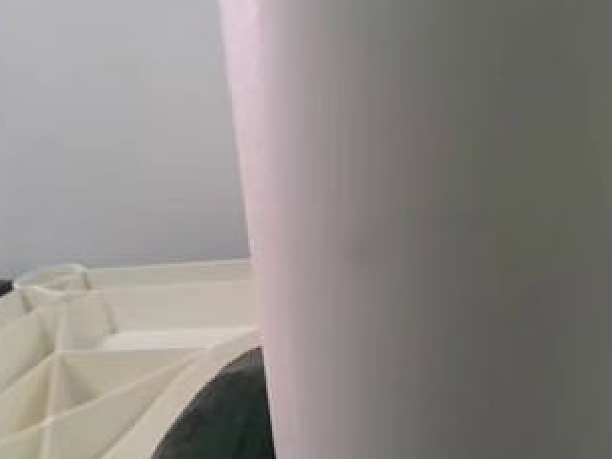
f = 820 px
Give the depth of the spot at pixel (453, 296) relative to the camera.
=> approx. 0.052 metres
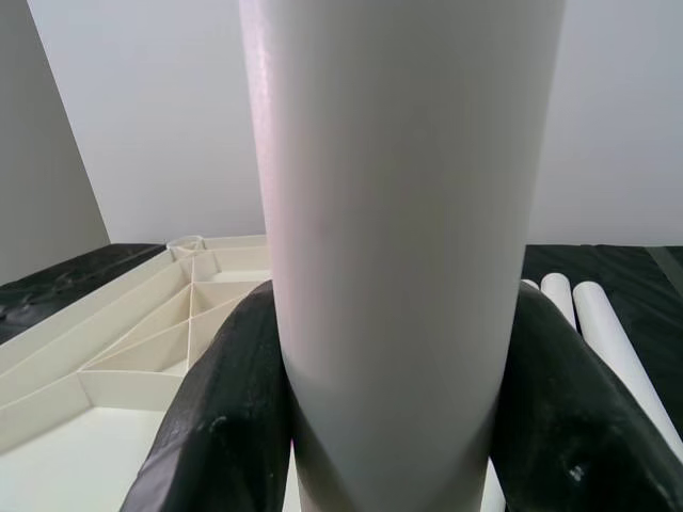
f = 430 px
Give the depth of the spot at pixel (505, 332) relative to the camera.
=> approx. 0.060 metres
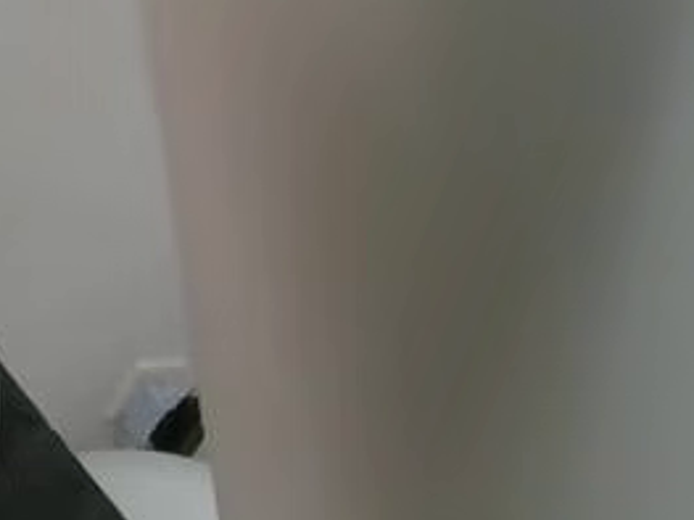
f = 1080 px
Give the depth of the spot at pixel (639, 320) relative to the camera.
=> approx. 0.051 metres
